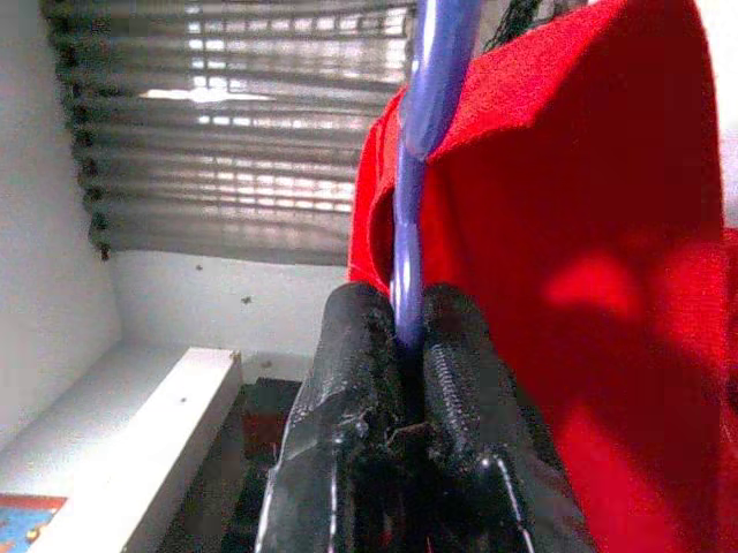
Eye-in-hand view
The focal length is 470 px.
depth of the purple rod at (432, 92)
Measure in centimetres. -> Somewhere near 6.2 cm.
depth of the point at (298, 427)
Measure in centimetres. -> Somewhere near 6.1 cm.
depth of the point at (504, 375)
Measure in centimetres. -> Somewhere near 6.8 cm.
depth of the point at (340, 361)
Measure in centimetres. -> Somewhere near 6.6 cm.
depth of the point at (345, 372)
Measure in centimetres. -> Somewhere near 6.4 cm.
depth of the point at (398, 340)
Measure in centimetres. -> Somewhere near 7.4 cm.
